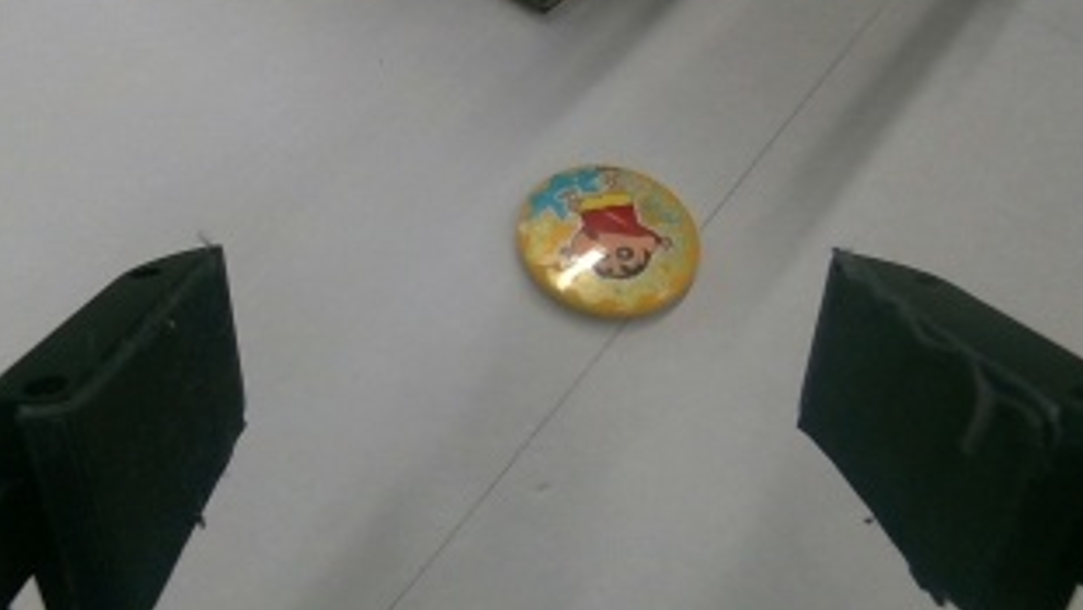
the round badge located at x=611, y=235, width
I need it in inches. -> Roughly 1.7 inches.
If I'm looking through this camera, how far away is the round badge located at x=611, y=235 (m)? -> About 0.181 metres.
